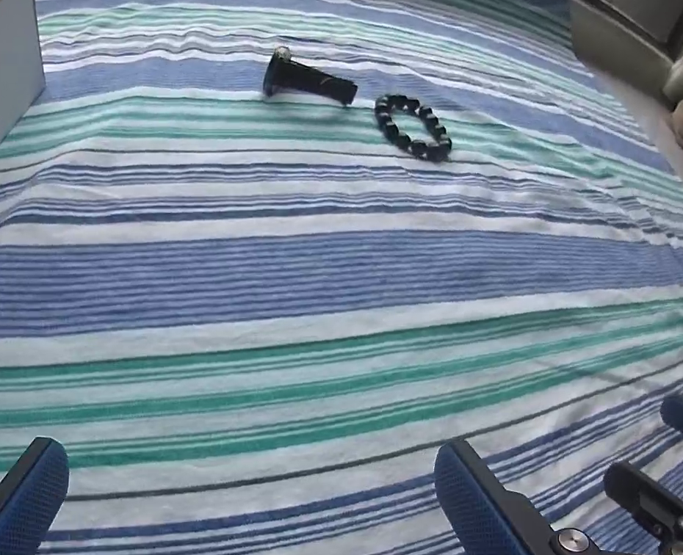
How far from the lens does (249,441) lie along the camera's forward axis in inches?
7.13

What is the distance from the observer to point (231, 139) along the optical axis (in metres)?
0.292

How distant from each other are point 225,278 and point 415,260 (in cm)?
11.3

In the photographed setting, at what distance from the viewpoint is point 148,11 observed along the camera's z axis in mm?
396

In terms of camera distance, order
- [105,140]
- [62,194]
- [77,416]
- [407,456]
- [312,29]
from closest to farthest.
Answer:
[77,416] → [407,456] → [62,194] → [105,140] → [312,29]

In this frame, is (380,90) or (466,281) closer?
(466,281)

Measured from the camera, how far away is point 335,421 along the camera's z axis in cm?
19.8

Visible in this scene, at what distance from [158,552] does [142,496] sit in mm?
24

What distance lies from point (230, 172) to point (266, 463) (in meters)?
0.177

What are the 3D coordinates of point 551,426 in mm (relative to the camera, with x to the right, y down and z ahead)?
(124, 81, 232)

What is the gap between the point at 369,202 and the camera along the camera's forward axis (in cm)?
29.0

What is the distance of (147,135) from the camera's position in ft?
0.890

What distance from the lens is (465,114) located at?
0.411m

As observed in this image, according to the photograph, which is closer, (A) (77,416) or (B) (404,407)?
(A) (77,416)

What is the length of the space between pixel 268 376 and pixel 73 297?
103mm

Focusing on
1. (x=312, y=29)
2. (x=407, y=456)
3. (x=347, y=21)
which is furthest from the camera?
(x=347, y=21)

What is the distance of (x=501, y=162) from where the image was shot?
381 mm

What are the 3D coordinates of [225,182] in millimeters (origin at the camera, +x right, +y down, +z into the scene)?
(-69, -59, 265)

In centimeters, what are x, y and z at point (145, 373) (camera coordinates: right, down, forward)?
(-8.6, 4.2, 18.3)

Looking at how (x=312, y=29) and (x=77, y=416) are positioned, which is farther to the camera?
(x=312, y=29)

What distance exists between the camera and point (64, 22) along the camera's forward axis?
1.166ft

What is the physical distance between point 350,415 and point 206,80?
0.278m

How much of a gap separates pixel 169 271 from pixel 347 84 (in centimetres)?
21.3
